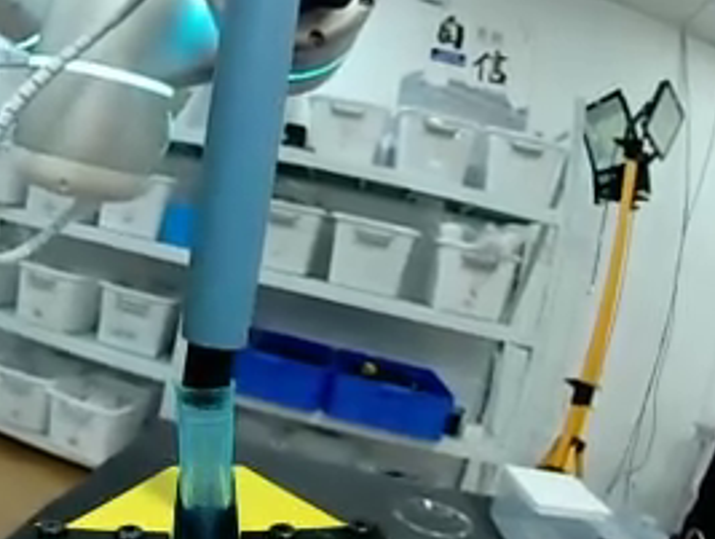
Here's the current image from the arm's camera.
- Tell me if the point at (140, 425) is nearer to the camera than 400 cm.
- Yes
- How far is it from the point at (78, 309) over to the point at (491, 441)? Answer in a sentence.
- Measured point to point, the point at (78, 309) and the point at (491, 441) are 161 cm apart.
- How far from the camera would you say the point at (445, 130) is? Answer in a sentence.
- Seen from the camera, the point at (445, 130) lies at a depth of 192 cm.
- camera distance: the point at (78, 309) less than the point at (603, 38)?
- Yes
